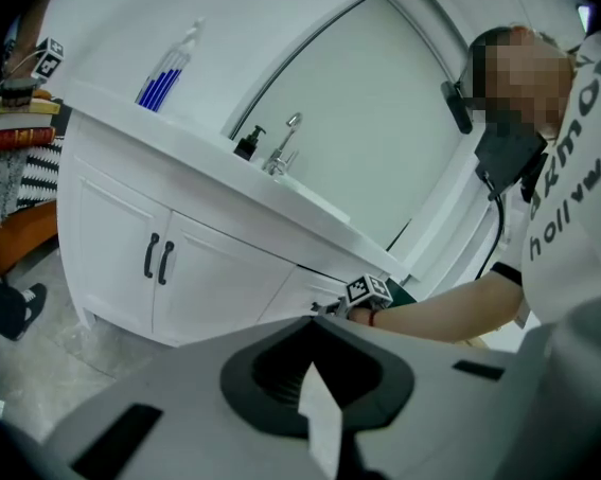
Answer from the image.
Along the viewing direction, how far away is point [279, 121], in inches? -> 29.3
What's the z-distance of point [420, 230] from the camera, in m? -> 1.218
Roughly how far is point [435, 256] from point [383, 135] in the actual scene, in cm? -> 174.5
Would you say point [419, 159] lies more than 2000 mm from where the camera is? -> No.
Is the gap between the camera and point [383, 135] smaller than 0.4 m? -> No.
